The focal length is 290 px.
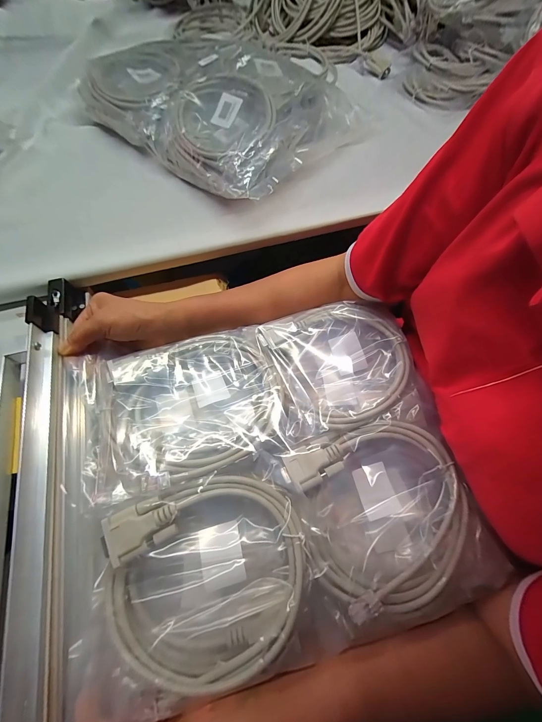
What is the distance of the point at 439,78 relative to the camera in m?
0.484

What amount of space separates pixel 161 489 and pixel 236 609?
103mm

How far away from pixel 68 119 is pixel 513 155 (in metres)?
0.571

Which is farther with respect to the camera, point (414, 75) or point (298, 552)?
point (414, 75)

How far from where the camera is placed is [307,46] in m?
0.550

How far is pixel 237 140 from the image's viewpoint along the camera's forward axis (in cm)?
36.2

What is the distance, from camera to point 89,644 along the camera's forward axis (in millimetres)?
198

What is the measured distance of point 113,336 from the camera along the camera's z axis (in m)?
0.277

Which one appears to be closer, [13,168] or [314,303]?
[314,303]

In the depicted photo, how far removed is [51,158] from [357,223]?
0.429m

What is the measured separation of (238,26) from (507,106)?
0.703m

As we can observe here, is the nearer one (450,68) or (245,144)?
(245,144)

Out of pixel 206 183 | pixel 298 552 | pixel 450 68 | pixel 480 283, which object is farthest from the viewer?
pixel 450 68

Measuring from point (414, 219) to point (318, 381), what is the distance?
0.517ft

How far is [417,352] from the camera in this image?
1.030 ft

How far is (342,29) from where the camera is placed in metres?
0.539

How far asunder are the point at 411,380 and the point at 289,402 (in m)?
0.119

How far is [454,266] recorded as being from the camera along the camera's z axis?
0.200m

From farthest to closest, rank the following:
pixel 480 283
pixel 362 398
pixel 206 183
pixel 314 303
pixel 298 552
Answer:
pixel 206 183
pixel 314 303
pixel 362 398
pixel 298 552
pixel 480 283

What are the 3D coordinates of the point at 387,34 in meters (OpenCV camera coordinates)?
(0.234, -0.655, 0.578)

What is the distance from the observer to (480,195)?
18.4 centimetres

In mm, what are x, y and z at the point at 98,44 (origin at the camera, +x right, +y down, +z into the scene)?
(-323, -594, 539)

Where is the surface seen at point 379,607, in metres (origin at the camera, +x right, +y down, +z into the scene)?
(0.076, 0.173, 0.201)
